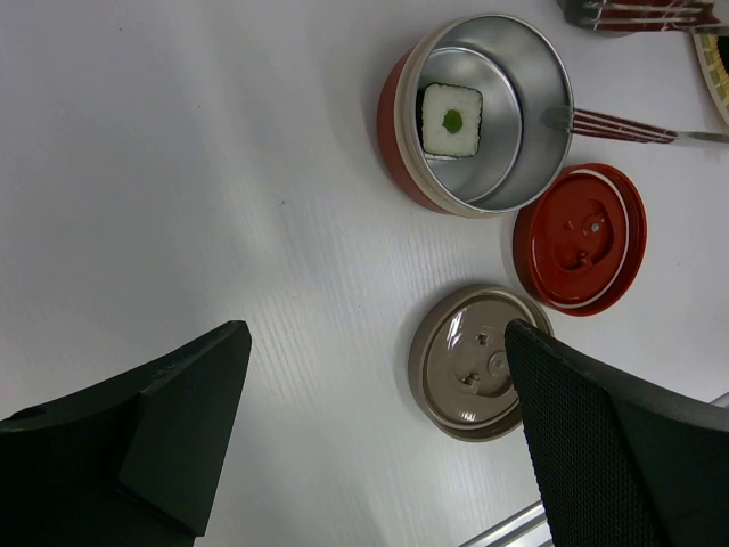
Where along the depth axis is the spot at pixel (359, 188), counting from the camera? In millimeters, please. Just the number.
282

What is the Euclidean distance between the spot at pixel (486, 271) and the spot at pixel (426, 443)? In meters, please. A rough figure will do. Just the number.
0.13

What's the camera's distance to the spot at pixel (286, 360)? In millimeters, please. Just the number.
281

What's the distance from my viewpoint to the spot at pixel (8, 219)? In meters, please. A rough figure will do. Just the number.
0.22

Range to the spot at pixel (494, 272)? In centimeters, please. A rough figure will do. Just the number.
33

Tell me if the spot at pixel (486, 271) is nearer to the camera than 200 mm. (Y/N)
N

